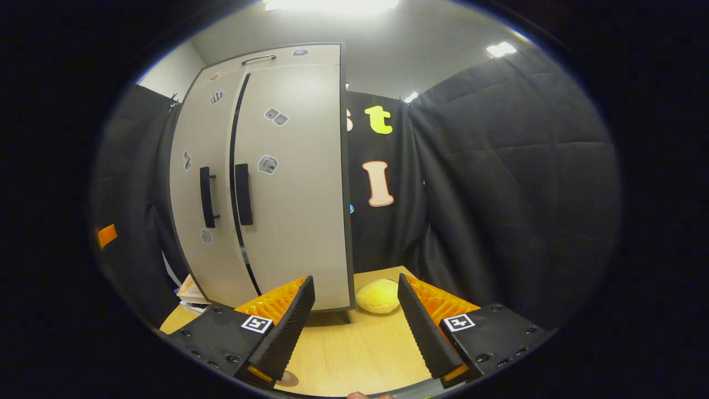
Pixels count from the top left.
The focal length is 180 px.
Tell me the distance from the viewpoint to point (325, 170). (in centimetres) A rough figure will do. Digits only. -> 37
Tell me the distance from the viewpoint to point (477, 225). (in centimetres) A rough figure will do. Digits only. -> 71
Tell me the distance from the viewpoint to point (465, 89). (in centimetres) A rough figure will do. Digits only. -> 63
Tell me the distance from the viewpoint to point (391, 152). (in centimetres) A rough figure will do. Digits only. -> 113
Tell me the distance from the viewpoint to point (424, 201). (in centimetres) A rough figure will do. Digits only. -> 109
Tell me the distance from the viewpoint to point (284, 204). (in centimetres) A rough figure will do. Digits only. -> 35
